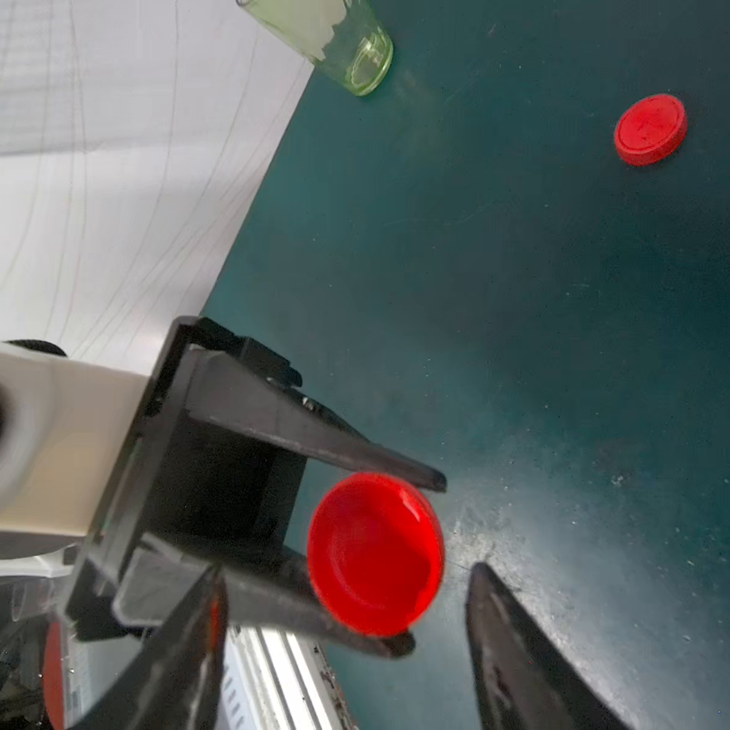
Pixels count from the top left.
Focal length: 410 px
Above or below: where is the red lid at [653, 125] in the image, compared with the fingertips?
above

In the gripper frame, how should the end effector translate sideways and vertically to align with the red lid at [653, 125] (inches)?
7.1 to the right; 3.7 up

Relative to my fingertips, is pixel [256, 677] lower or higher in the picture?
lower

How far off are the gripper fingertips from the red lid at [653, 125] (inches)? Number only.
11.3

